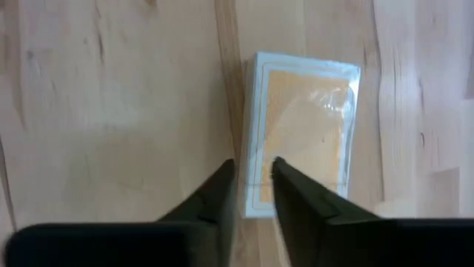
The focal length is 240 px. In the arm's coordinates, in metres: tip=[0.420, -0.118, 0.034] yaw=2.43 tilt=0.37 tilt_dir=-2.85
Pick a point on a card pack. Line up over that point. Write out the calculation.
Card pack: pixel (304, 129)
Going straight down, the gripper lands at: (244, 162)
Gap right in the image ≈ 0.036 m
Gap up in the image ≈ 0.018 m
Image right, in the arm's axes = (cos(yaw), sin(yaw)) = (cos(2.43), sin(2.43)) = (-0.757, 0.653)
Image up, in the arm's axes = (-sin(yaw), cos(yaw)) = (-0.653, -0.757)
Move = gap right · image right + gap up · image up = 0.036 · (-0.757, 0.653) + 0.018 · (-0.653, -0.757) = (-0.039, 0.010) m
New position = tip + move = (0.420, -0.118) + (-0.039, 0.010) = (0.381, -0.108) m
Distance to move = √((-0.039)² + 0.010²) = 0.040 m
Lined up to begin with (within 0.02 m)? 0.040 ≥ 0.02, so no
